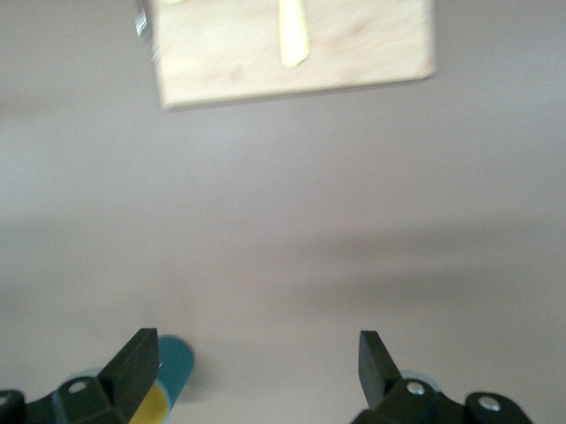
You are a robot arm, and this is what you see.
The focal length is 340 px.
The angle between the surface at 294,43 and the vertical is 82°.
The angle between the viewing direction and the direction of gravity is 8°.
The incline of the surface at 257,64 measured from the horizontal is 2°.
